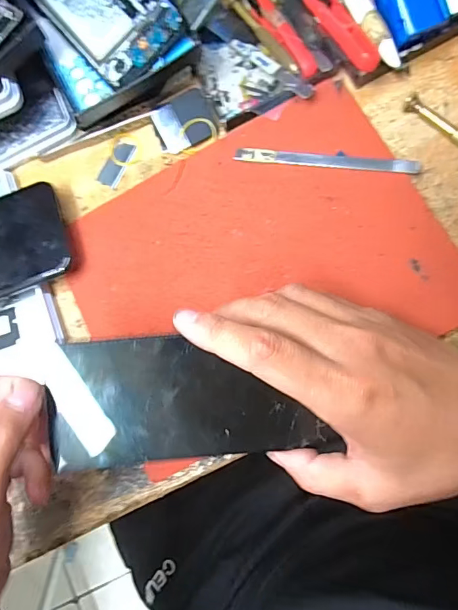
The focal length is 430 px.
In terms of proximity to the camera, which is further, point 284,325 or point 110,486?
point 110,486

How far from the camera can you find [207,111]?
332mm

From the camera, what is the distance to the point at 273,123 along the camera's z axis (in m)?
0.323

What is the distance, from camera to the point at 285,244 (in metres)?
0.308

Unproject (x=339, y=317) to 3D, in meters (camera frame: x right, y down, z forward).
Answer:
(0.055, 0.006, 0.216)

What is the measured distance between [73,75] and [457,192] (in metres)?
0.291

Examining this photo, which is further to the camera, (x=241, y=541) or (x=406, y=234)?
(x=241, y=541)

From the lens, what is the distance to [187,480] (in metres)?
0.298

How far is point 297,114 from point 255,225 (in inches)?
3.56

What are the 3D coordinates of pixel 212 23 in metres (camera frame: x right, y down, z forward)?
(-0.013, -0.221, 0.340)

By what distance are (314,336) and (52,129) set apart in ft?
0.908

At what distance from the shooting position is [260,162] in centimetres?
32.0

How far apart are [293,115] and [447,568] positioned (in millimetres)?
360

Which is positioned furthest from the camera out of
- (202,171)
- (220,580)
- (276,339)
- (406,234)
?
(220,580)

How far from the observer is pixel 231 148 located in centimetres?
32.7

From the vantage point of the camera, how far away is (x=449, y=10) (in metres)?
0.294

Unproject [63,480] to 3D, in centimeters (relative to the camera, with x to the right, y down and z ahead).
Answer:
(-11.8, 12.5, 30.8)

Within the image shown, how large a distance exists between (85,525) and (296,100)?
0.344 metres

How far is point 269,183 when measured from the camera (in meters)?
0.317

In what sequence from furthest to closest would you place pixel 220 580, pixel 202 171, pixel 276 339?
1. pixel 220 580
2. pixel 202 171
3. pixel 276 339

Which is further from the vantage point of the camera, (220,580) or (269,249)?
(220,580)

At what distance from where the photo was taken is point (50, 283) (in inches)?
13.13

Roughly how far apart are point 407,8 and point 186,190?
193 mm
